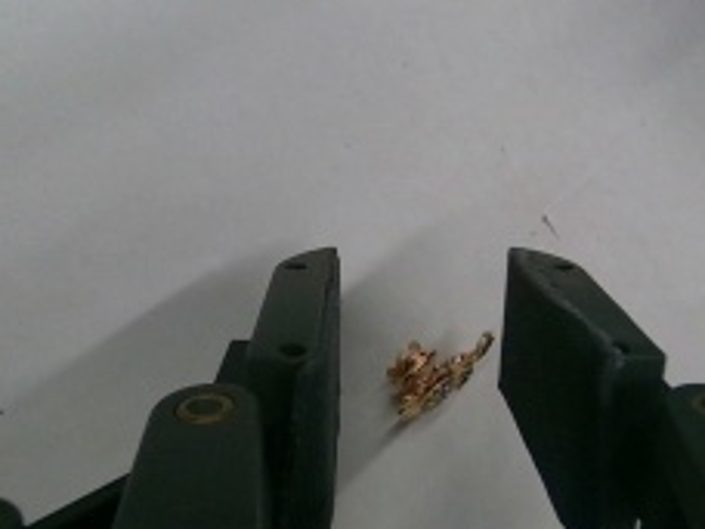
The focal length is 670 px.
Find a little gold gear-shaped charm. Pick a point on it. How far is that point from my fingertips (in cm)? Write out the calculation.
Where the fingertips would meet: pixel (434, 345), depth ≈ 11.4 cm
Little gold gear-shaped charm: pixel (425, 378), depth ≈ 12.4 cm
Forward = object depth - fingertip depth = 12.4 - 11.4 = 1.0 cm
Right of the fingertips ≈ -0.1 cm
Down from the fingertips ≈ 0.7 cm
Straight-line distance = √(forward² + right² + down²) = √(1.0² + (-0.1)² + 0.7²) = 1.2 cm
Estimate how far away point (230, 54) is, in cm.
12.4
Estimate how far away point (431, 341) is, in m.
0.13
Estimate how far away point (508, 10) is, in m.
0.15
